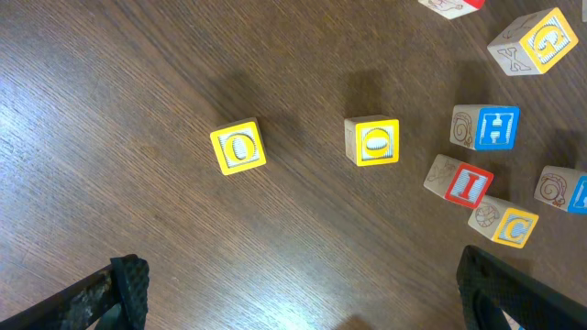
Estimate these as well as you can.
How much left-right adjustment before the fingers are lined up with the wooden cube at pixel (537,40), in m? 0.161 m to the right
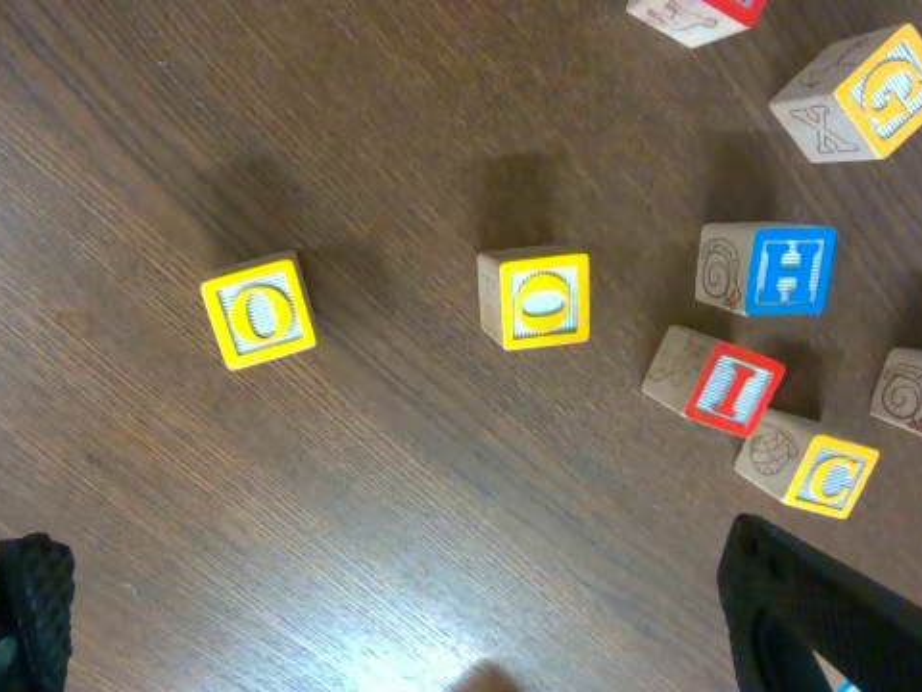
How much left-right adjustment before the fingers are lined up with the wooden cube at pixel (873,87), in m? 0.161 m to the right
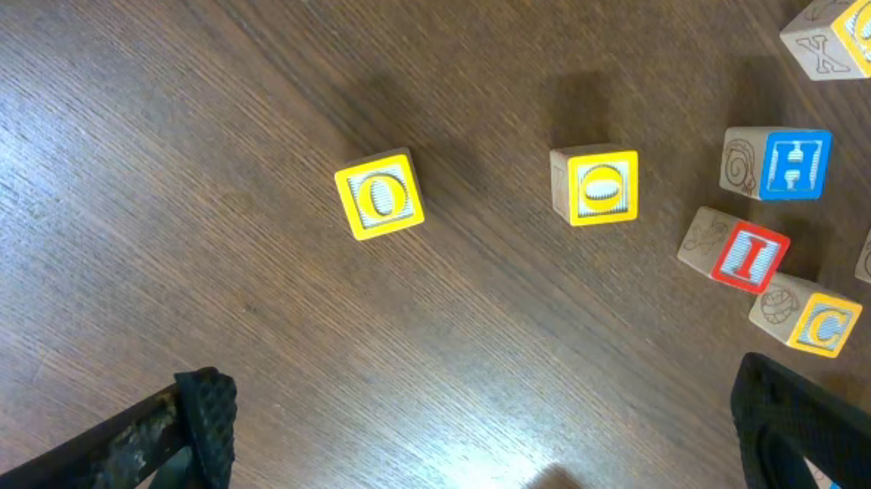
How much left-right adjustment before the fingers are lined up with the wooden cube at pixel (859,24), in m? 0.162 m to the right
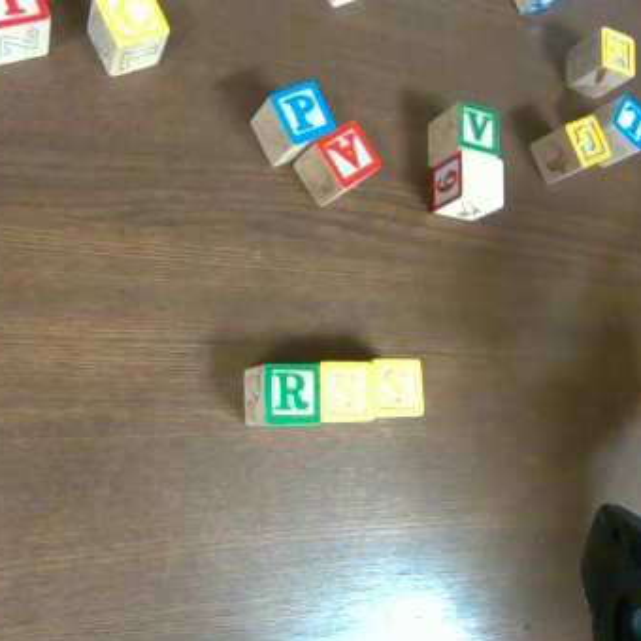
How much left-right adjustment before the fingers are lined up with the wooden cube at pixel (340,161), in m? 0.052 m to the right
